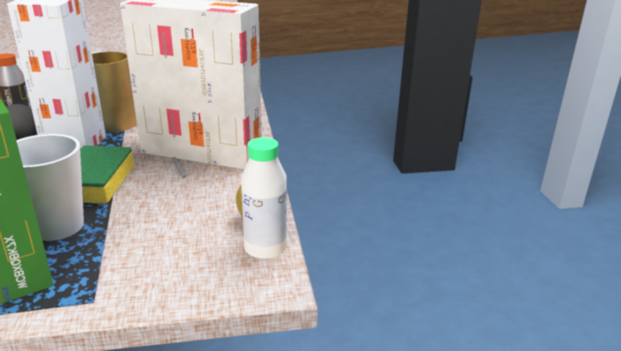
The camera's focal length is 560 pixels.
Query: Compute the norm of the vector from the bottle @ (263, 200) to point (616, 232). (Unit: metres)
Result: Roughly 2.047 m
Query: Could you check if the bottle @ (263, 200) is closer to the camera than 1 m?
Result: Yes
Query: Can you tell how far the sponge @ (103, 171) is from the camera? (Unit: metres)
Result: Roughly 0.701 m
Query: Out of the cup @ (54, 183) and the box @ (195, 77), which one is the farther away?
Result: The box
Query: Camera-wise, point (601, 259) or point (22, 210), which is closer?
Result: Point (22, 210)
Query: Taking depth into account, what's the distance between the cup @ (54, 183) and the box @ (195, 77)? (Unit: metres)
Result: Roughly 0.237 m
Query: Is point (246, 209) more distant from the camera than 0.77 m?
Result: No
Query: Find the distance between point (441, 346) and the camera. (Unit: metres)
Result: Roughly 1.623 m
